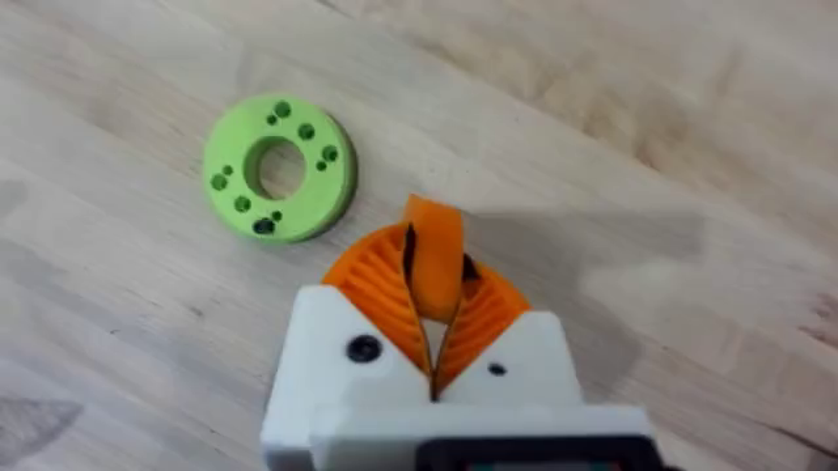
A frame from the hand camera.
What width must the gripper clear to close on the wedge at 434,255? Maybe 23mm.
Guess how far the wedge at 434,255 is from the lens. Estimated at 181mm.
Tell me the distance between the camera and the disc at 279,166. That's 301mm.
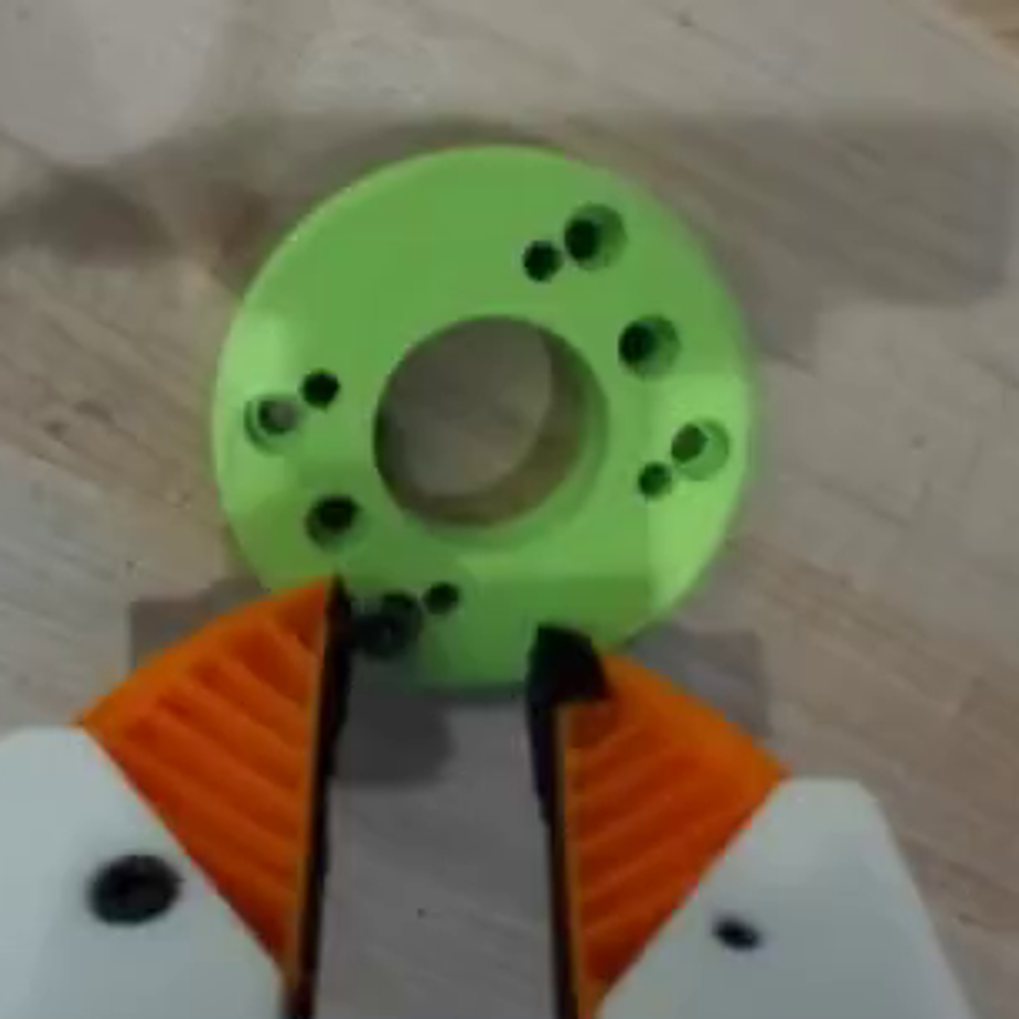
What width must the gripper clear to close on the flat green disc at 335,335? Maybe 85mm.
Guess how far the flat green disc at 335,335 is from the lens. Estimated at 188mm.
